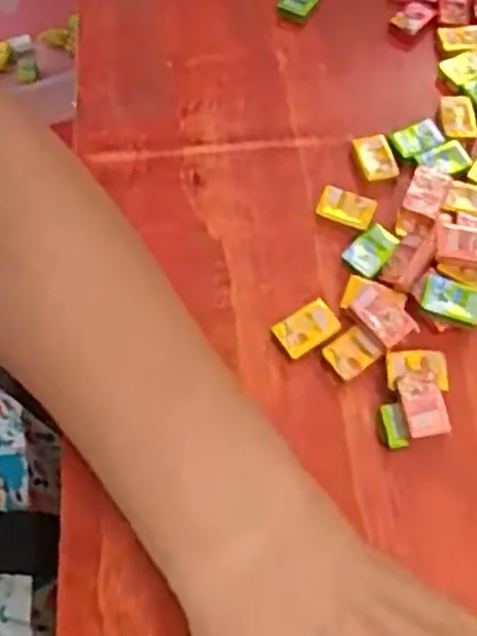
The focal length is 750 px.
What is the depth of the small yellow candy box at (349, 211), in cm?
34.8
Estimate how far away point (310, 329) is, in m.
0.313
